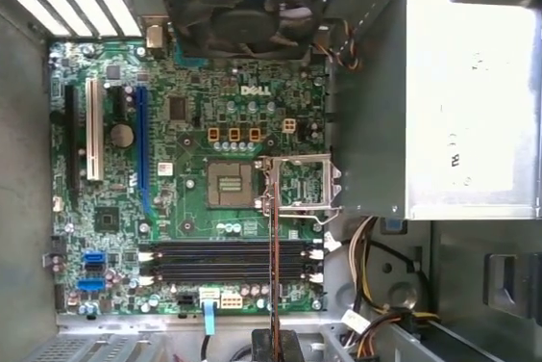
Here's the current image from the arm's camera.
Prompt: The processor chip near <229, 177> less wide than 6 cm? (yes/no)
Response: yes

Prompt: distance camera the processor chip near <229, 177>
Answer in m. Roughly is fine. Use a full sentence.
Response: The camera is separated from the processor chip near <229, 177> by 0.34 m.

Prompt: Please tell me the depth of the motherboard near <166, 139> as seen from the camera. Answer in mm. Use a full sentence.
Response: The distance between the lens and the motherboard near <166, 139> is 339 mm.

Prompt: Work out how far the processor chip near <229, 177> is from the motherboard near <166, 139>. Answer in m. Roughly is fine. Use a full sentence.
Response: The motherboard near <166, 139> lies at a distance from the processor chip near <229, 177> of about 0.07 m.

